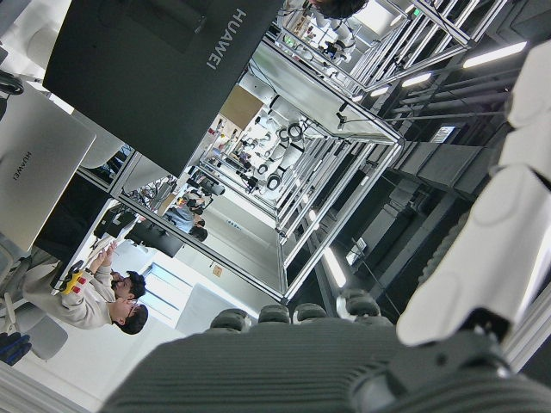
Give the depth of point 177,27 relative to the camera. Reply in plain English. Answer: 0.682m, roughly.
Need depth of point 417,333 from the camera. Reply in plain English. Answer: Point 417,333 sits about 0.180m away.
Give an estimate of the distance between point 177,27 and point 198,111. Reply in plain English. Answer: I'd say 0.143m.
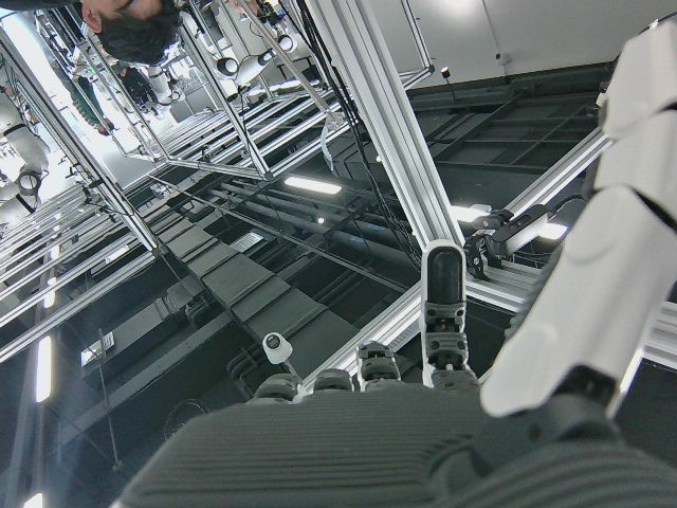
Give the depth of point 396,490 relative to the camera. Reply in plain English. Answer: 0.142m, roughly.
Need depth of point 578,291 from the camera. Reply in plain English. Answer: Point 578,291 sits about 0.189m away.
Give an estimate of the distance between point 578,291 and point 405,157. Reply in plain English. Answer: I'd say 0.505m.
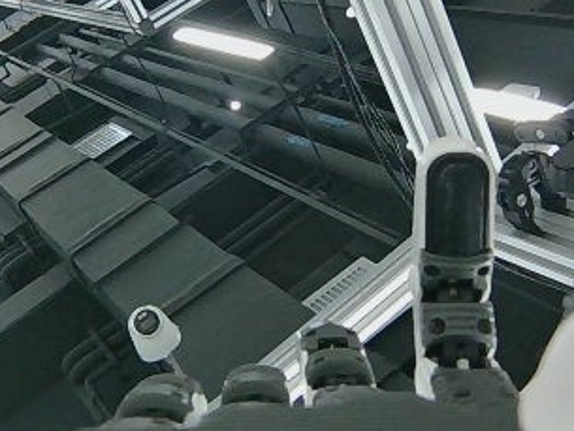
Give the depth of point 142,430 relative to the camera. Reply in plain English. Answer: 0.122m, roughly.
Need depth of point 418,4 from the camera. Reply in plain English. Answer: Point 418,4 sits about 0.663m away.
Give an estimate of the distance between point 142,430 and point 520,241. Reply in plain English. Answer: I'd say 0.588m.
